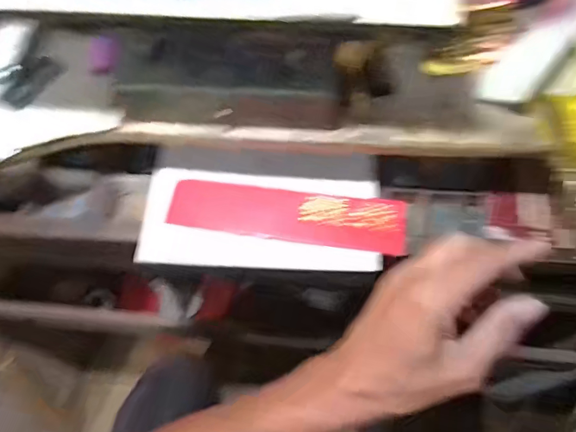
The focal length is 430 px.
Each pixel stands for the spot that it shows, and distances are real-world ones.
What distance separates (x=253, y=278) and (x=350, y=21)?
540 millimetres

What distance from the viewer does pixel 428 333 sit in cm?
26.3

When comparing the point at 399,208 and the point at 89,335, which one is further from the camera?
the point at 89,335

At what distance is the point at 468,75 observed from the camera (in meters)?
0.356

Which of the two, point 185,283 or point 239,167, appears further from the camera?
point 185,283

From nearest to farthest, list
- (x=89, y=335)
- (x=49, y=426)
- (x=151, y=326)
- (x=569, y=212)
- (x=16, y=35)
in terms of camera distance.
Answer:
1. (x=569, y=212)
2. (x=16, y=35)
3. (x=151, y=326)
4. (x=49, y=426)
5. (x=89, y=335)

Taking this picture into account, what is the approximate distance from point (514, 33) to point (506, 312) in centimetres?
23.8

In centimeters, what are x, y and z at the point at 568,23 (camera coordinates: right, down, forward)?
(23.1, -15.9, 35.4)

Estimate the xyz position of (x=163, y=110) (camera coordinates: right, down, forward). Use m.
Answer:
(-0.100, -0.085, 0.349)

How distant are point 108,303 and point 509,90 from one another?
2.733ft

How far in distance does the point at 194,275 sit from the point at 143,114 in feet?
2.138

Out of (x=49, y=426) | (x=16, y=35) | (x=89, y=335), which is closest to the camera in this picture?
(x=16, y=35)

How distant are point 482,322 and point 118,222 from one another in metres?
0.331

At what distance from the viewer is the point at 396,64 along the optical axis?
1.200ft

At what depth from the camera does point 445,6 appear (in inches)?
9.36

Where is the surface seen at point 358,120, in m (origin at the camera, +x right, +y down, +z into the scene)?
(0.057, -0.078, 0.354)

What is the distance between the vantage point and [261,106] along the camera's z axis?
347 mm

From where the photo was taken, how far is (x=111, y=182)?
0.435 m

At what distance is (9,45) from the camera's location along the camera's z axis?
376 millimetres

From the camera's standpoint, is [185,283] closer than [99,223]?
No

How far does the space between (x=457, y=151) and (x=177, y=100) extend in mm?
231

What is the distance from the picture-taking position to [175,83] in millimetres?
337

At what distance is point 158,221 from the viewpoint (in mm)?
391
